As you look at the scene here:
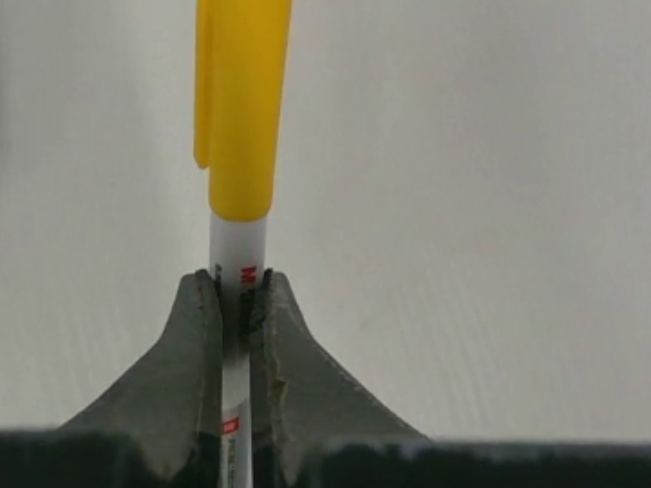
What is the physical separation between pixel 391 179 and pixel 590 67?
0.089 metres

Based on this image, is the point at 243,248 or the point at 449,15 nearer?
the point at 243,248

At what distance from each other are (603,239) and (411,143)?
0.264 ft

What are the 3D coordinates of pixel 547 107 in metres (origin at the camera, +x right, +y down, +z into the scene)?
(0.081, -0.051, 0.294)

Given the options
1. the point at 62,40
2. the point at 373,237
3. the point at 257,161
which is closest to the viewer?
the point at 257,161

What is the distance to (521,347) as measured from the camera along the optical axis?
0.290 meters

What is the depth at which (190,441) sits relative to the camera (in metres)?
0.072

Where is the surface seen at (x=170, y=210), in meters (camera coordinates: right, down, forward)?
(-0.053, -0.011, 0.261)

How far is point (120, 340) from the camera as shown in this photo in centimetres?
25.6

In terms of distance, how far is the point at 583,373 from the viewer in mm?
295

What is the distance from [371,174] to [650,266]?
0.111 m

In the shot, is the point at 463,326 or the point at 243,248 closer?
the point at 243,248

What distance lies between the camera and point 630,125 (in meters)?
0.302

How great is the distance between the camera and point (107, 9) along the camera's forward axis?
0.257 meters

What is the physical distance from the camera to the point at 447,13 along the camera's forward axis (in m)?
0.286

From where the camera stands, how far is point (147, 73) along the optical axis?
0.852 feet

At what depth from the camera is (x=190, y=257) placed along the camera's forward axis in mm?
262

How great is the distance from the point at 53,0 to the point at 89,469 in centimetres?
25.0

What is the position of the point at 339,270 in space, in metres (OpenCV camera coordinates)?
(0.004, 0.009, 0.274)

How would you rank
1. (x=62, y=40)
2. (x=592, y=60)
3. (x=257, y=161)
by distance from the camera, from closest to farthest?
(x=257, y=161), (x=62, y=40), (x=592, y=60)

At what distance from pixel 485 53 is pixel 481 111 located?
0.85 inches

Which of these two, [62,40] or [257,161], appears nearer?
[257,161]

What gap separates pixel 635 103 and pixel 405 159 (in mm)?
93
